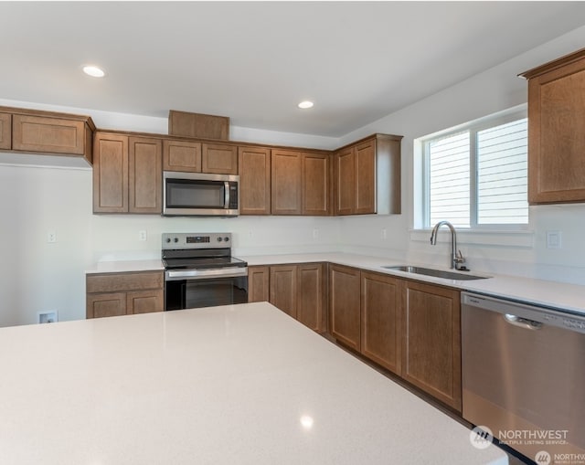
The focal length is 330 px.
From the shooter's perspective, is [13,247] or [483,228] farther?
[13,247]

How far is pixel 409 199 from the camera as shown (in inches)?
126

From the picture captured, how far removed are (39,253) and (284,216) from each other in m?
2.44

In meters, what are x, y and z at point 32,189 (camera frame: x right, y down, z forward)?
(-2.40, -0.40, 3.08)

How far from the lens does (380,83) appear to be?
2.65m

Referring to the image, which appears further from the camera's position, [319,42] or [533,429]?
[319,42]

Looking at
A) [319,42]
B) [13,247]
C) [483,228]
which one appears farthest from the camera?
[13,247]

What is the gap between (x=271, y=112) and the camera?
3.34 m

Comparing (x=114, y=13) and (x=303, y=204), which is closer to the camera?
(x=114, y=13)

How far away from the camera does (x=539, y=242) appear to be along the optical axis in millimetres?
2125

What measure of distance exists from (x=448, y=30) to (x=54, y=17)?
2.19m

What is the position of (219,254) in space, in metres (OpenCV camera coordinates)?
(-0.80, 0.24, 3.67)

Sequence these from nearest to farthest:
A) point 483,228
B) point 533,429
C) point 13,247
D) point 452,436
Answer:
point 452,436
point 533,429
point 483,228
point 13,247

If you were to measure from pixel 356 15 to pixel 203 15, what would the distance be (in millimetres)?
823

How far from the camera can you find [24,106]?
300cm

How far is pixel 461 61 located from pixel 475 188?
94 centimetres

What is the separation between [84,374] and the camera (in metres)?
0.82

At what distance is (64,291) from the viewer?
3.21 metres

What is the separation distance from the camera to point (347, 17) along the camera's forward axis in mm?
1808

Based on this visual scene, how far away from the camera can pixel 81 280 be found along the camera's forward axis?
10.7ft

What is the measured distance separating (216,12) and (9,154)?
2.10m

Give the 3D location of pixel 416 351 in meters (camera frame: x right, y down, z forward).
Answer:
(0.87, 0.84, 2.35)

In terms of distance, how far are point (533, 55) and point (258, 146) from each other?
241 centimetres
